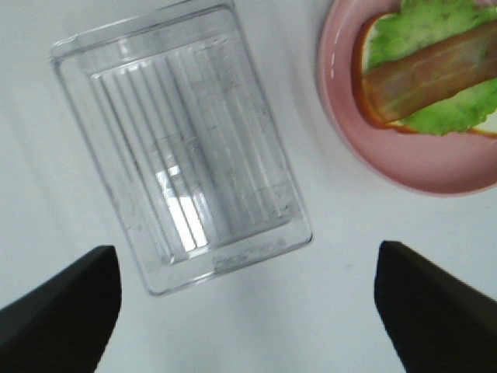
gripper advance to level with the pinched bacon strip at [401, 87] (inches):
7.8
the plate at [454, 163] horizontal offset from tool tip (inches; use signs: + is left):
-7.2
in-plane offset from the tool axis to the pinched bacon strip (inches; count left and up as positive):
-4.8, +1.0
the plate at [454, 163] along-axis distance ahead of gripper (inches):
8.3
